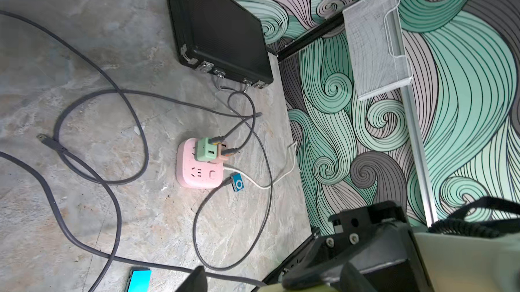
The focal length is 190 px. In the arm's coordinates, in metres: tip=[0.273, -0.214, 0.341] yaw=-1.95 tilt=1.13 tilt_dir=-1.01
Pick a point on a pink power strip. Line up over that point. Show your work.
Pink power strip: pixel (195, 169)
Spot straight below the gripper: (101, 247)
Offset right in the picture ≈ 0.115 m
Offset up in the picture ≈ 0.136 m
Picture right, in the arm's axes = (cos(yaw), sin(yaw)) = (cos(-1.95), sin(-1.95)) = (-0.370, -0.929)
Picture up, in the arm's axes = (-sin(yaw), cos(yaw)) = (0.929, -0.370)
Move = offset right * picture right + offset up * picture up = 0.115 * (-0.370, -0.929) + 0.136 * (0.929, -0.370) = (0.084, -0.157) m
New position = tip + move = (0.273, -0.214) + (0.084, -0.157) = (0.357, -0.371) m
Length of the move = sqrt(0.084^2 + (-0.157)^2) = 0.178 m
Already lined up (within 0.02 m)? 0.178 >= 0.02, so no
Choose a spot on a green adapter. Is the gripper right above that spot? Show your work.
Green adapter: pixel (205, 151)
Spot straight below the gripper: (101, 247)
Offset right in the picture ≈ 0.106 m
Offset up in the picture ≈ 0.160 m
Picture right, in the arm's axes = (cos(yaw), sin(yaw)) = (cos(-1.95), sin(-1.95)) = (-0.370, -0.929)
Picture up, in the arm's axes = (-sin(yaw), cos(yaw)) = (0.929, -0.370)
Move = offset right * picture right + offset up * picture up = 0.106 * (-0.370, -0.929) + 0.160 * (0.929, -0.370) = (0.109, -0.158) m
New position = tip + move = (0.273, -0.214) + (0.109, -0.158) = (0.382, -0.372) m
Length of the move = sqrt(0.109^2 + (-0.158)^2) = 0.192 m
Lined up (within 0.02 m)? 0.192 >= 0.02, so no
